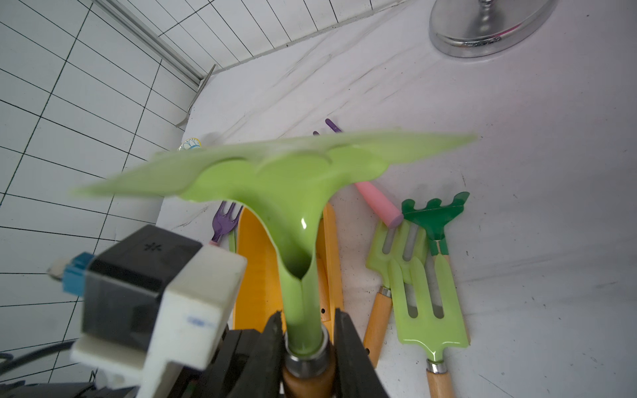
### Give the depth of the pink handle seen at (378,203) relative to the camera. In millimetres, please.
The camera is 316 mm from the pink handle seen at (378,203).

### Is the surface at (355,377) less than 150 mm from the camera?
Yes.

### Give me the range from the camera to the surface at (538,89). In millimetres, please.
280 mm from the camera.

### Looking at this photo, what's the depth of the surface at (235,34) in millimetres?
Estimated at 600 mm.

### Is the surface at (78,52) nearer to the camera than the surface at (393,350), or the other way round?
The surface at (393,350) is closer.

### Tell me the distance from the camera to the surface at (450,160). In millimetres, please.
Close to 306 mm.

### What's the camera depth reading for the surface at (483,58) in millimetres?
324 mm, roughly.

